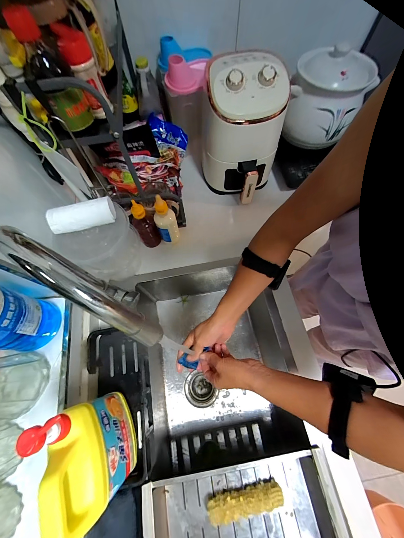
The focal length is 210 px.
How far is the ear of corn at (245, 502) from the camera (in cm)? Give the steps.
Opposite edges: (207, 512), (282, 491)
Physical size ≈ 16.3 cm
Apparent size = √((282 − 207)² + (512 − 491)²) = 78 px
Depth = focal length × physical size / apparent size = 210 × 16.3 / 78 = 43.9 cm
